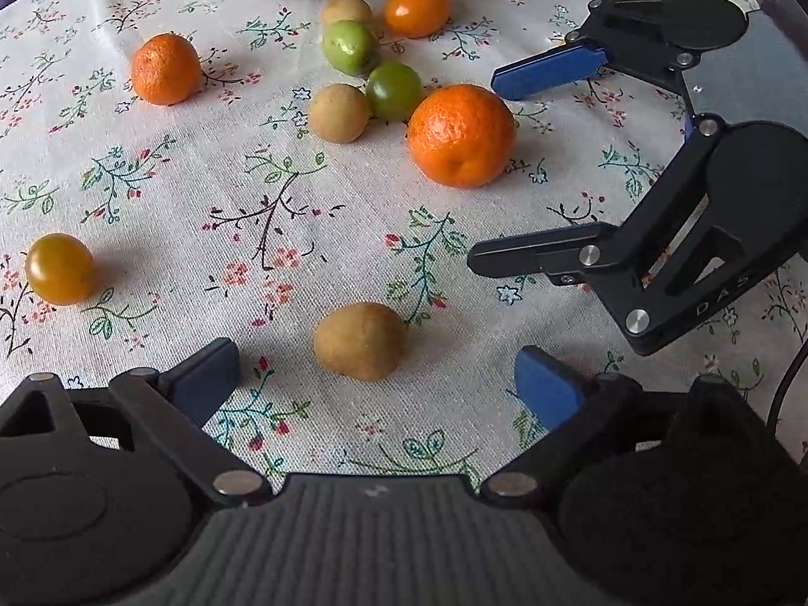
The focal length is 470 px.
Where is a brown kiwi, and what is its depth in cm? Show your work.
Location: (360, 341)
Edge pixels: (312, 338), (406, 345)
Size in the image = √((406 − 312)² + (345 − 338)²) = 94 px
True size ≈ 2.9 cm
Depth = focal length × true size / size in the image = 470 × 2.9 / 94 = 14.5 cm
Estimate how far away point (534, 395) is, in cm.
12.9
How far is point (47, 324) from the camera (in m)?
0.152
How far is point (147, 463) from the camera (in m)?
0.057
